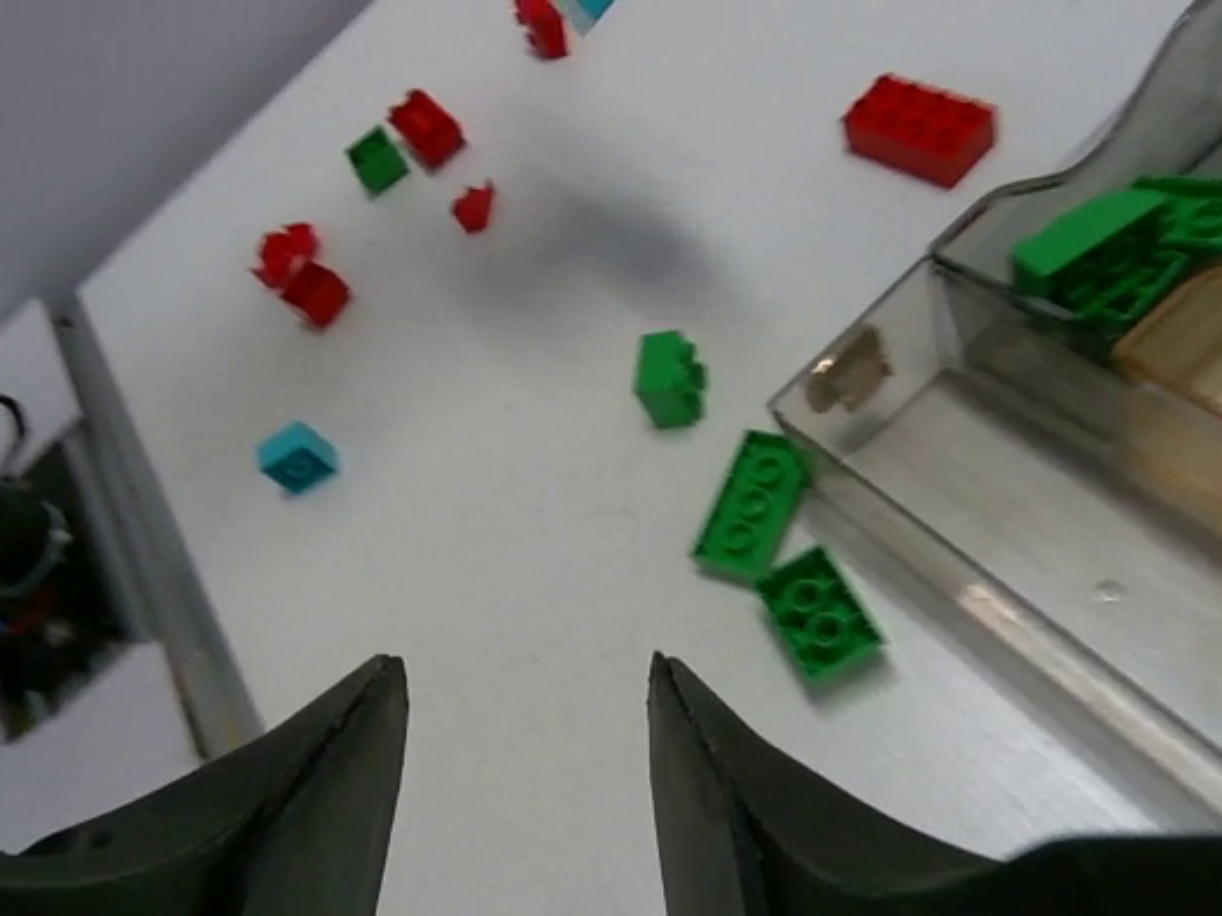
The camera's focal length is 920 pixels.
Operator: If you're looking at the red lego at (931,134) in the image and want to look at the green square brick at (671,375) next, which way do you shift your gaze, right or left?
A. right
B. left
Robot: B.
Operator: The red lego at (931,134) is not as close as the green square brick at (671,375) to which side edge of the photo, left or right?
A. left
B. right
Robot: A.
